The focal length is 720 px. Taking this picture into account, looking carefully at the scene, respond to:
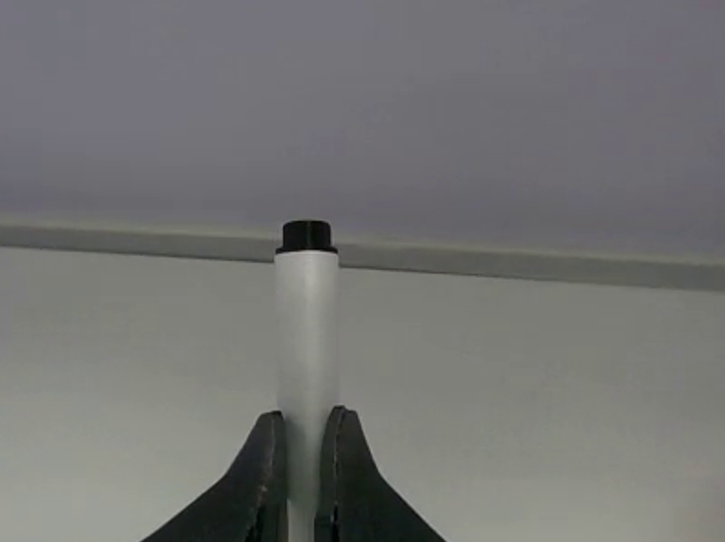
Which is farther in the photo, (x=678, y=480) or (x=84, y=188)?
(x=84, y=188)

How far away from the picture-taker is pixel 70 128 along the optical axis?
509 millimetres

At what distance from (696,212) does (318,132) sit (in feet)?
0.820

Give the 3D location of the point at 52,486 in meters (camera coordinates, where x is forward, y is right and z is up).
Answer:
(0.406, -0.182, -0.126)

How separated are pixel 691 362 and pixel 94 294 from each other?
1.310 ft

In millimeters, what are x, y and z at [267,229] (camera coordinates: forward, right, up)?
(545, -72, 31)

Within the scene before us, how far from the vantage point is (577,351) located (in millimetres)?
437

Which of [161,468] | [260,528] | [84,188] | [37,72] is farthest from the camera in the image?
[84,188]

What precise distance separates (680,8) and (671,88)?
46 millimetres

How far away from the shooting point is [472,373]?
0.434 m

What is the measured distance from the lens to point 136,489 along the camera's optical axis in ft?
1.312

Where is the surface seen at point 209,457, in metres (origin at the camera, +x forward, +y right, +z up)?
(0.410, -0.089, -0.108)

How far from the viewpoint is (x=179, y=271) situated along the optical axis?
1.722 feet

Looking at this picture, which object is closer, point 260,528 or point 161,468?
point 260,528

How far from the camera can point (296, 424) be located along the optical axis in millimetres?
132

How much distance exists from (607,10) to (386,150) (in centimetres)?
15.3

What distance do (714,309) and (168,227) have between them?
15.30 inches

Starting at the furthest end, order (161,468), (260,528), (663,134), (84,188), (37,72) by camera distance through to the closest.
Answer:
(84,188), (37,72), (663,134), (161,468), (260,528)

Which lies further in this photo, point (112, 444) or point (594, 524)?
point (112, 444)

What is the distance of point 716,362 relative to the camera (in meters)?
0.422

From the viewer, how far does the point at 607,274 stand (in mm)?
479

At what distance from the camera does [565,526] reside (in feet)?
1.183

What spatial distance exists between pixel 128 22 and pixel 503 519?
0.360 meters
